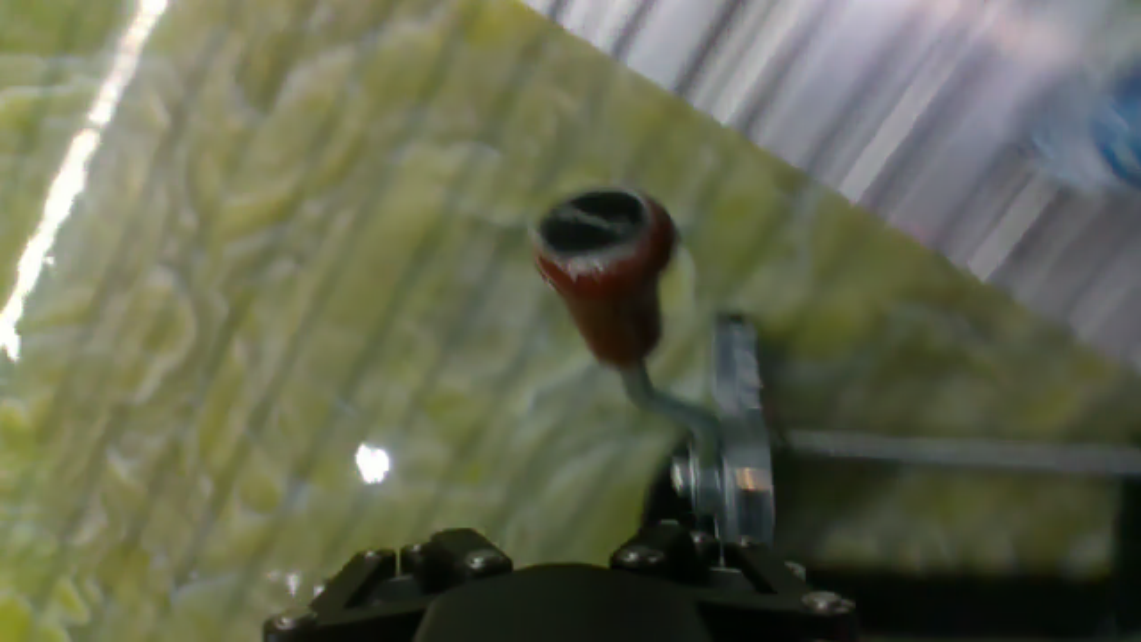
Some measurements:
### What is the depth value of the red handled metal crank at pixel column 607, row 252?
The camera is 23.6 cm from the red handled metal crank at pixel column 607, row 252.

